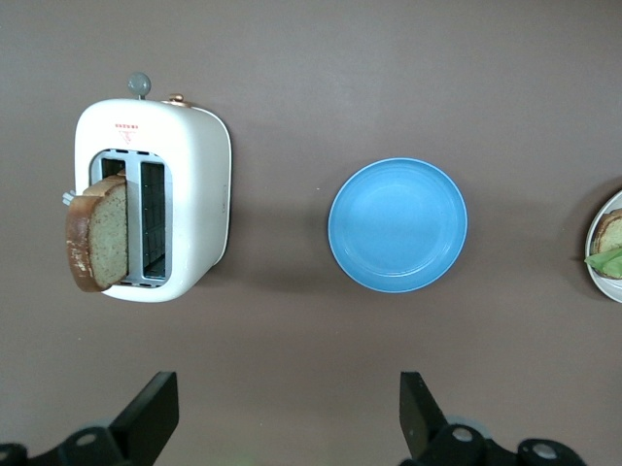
[request] Answer right or left: which side of the blue plate at pixel [397, 226] is the gripper on in the image?
[reply] Left
[request] which direction does the blue plate at pixel [397, 226] need to be dragged to reach the white toaster at pixel [200, 194], right or left?
[reply] Left
[request] Should the gripper go up or down in the frame to retreat from the white toaster at pixel [200, 194]?
[reply] Down
[request] Would 0.5 m of travel straight ahead put the fingertips short of the white toaster at pixel [200, 194]? (yes/no)
[reply] No
